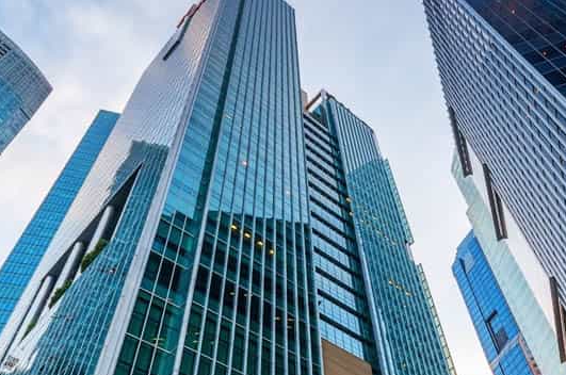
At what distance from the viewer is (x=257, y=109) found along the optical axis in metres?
76.7

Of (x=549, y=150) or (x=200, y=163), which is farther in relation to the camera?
(x=200, y=163)

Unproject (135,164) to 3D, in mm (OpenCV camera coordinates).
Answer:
(-16467, -2737, 70539)

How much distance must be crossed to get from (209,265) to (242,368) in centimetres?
876

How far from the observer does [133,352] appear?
117 ft

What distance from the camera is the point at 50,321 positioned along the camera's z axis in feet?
182

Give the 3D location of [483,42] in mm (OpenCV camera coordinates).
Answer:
(16257, -11813, 45667)

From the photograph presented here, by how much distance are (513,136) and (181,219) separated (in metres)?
27.1

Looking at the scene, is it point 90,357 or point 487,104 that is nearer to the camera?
point 90,357

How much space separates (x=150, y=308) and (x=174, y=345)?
9.90 ft

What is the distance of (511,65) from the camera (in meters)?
39.9

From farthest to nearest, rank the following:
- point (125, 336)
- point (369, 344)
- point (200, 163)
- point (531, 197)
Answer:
point (369, 344)
point (200, 163)
point (531, 197)
point (125, 336)

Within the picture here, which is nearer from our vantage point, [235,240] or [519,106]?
[519,106]

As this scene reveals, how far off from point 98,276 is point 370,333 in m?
37.1

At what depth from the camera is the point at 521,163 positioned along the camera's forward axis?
44.9 metres

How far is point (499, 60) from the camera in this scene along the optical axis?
42.7m

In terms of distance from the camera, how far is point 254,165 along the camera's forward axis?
6393 centimetres

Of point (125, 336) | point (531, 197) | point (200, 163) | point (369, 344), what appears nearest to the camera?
point (125, 336)

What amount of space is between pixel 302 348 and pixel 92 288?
17.6 metres

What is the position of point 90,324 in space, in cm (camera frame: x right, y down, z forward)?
(-1279, 921, 4254)

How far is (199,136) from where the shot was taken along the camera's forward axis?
6020 centimetres

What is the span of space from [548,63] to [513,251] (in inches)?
1779

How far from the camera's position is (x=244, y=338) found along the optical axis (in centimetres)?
4260
